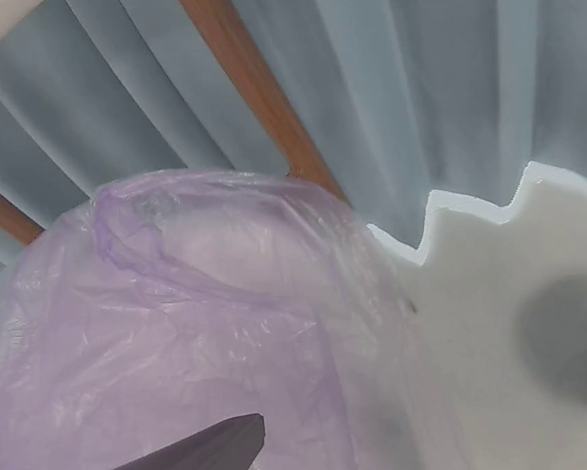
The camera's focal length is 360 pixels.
1. what depth is point column 491, row 181 at
a) 0.507 m b) 0.318 m c) 0.809 m
a) 0.507 m
2. what depth is point column 383, row 67 at
a) 0.111 m b) 0.214 m c) 0.412 m
c) 0.412 m
3. what depth is point column 555, row 340 at
a) 0.192 m b) 0.682 m c) 0.447 m d) 0.293 m
c) 0.447 m
4. what depth is point column 195, row 126 at
a) 0.096 m b) 0.204 m c) 0.432 m
c) 0.432 m
5. what depth is point column 209, row 26 at
a) 0.054 m b) 0.100 m c) 0.184 m
c) 0.184 m
6. what depth is point column 525, row 276 at
a) 0.531 m b) 1.149 m c) 2.487 m d) 5.385 m
a) 0.531 m
7. Estimate how far from the lens point column 301, row 26 is.
a) 0.327 m b) 0.677 m c) 0.158 m
a) 0.327 m
